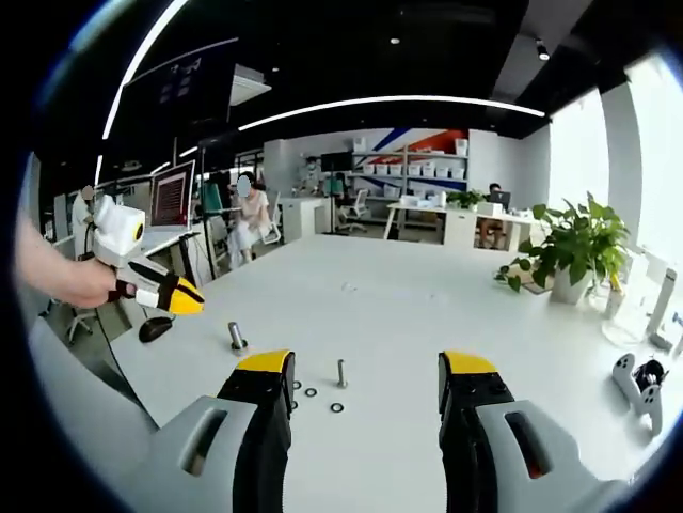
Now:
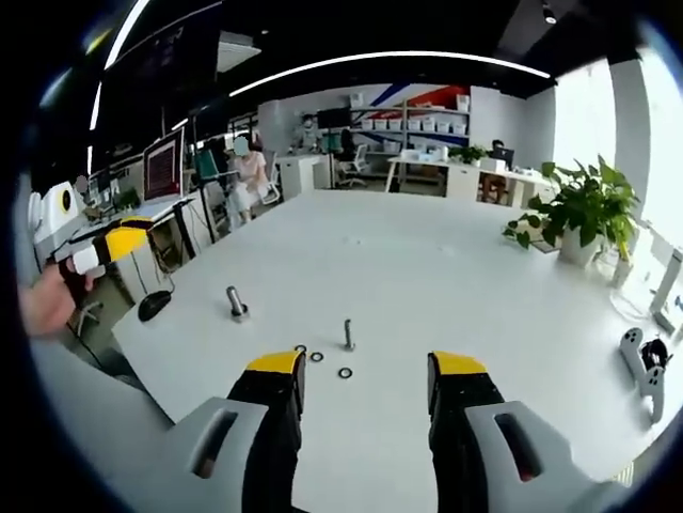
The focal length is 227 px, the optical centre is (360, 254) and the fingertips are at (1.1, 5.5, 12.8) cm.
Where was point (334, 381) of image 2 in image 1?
[326, 414]
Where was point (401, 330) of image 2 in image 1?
[392, 370]
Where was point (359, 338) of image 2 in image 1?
[351, 377]
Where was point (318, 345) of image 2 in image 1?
[312, 382]
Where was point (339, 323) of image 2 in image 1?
[333, 362]
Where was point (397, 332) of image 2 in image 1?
[388, 372]
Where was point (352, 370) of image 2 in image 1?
[344, 406]
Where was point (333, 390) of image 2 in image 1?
[325, 423]
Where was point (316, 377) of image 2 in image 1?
[309, 410]
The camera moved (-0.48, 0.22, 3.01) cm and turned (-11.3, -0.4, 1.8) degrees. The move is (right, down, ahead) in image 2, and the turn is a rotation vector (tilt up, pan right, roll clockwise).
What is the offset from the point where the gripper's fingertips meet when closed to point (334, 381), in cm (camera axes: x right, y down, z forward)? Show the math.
Match in image 1: (326, 414)
Lens distortion: too large to triangulate
Depth by eye ≈ 26.7 cm
Right of the camera ≈ -3.5 cm
Down from the camera ≈ 16.9 cm
Offset = (right, down, depth) - fingertips = (-3.5, 16.9, 26.7) - (1.1, 5.5, 12.8) = (-4.6, 11.4, 13.9) cm
If I closed now, would that point be between the fingertips? no
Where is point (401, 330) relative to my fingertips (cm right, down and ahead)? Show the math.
Match in image 1: (392, 370)
Lens distortion: too large to triangulate
Depth by eye ≈ 34.4 cm
Right of the camera ≈ 6.5 cm
Down from the camera ≈ 12.2 cm
Offset = (right, down, depth) - fingertips = (6.5, 12.2, 34.4) - (1.1, 5.5, 12.8) = (5.4, 6.7, 21.6) cm
If I closed now, would that point be between the fingertips? no
